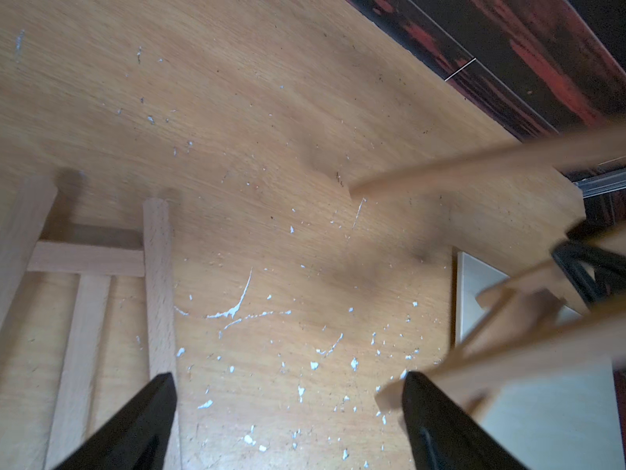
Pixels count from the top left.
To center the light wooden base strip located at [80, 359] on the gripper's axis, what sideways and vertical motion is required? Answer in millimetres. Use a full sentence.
To center the light wooden base strip located at [80, 359] on the tool axis, the gripper moves 137 mm to the left and 60 mm down.
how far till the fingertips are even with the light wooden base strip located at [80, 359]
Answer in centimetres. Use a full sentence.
To be level with the light wooden base strip located at [80, 359], the gripper must still advance 6.1 cm.
